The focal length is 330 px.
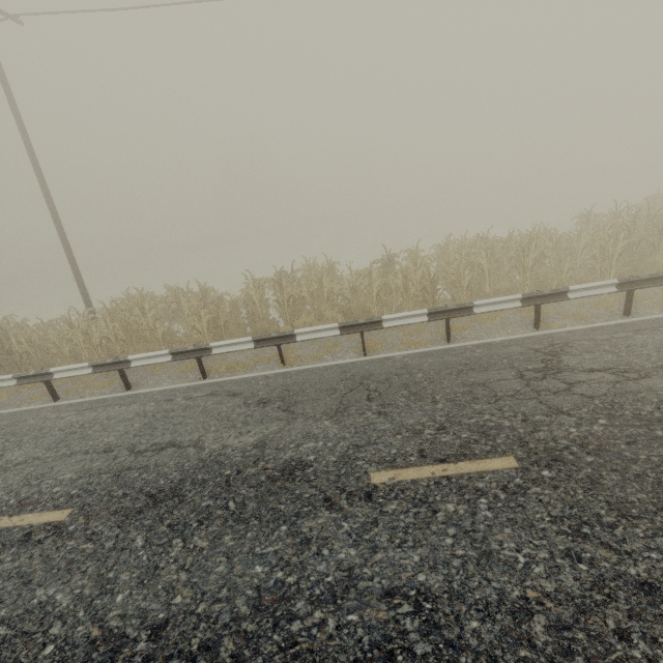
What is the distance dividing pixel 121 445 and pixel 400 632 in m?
5.24

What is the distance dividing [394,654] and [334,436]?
8.74 ft

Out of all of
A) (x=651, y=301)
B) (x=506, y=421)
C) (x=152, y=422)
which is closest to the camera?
(x=506, y=421)

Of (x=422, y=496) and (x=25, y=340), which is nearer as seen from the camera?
(x=422, y=496)

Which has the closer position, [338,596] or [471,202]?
[338,596]

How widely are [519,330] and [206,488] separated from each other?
23.9 feet

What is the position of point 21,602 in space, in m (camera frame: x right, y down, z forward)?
(-3.22, 2.81, 3.44)

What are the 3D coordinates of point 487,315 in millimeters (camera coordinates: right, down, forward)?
(4130, -425, 8781)

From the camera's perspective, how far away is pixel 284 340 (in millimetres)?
7648

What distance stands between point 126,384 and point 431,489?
7744mm

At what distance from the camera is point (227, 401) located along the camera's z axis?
667 centimetres

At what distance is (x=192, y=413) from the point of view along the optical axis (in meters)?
6.43

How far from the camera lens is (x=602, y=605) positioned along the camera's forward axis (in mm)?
2615

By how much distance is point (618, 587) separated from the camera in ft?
8.86

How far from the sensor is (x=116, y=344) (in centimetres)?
1052

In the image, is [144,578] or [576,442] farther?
[576,442]

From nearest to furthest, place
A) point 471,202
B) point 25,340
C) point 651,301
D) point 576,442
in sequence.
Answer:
point 576,442 < point 651,301 < point 25,340 < point 471,202

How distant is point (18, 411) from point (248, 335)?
5922 millimetres

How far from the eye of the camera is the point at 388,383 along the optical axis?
6.24 meters

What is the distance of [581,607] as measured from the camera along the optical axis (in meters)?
2.62
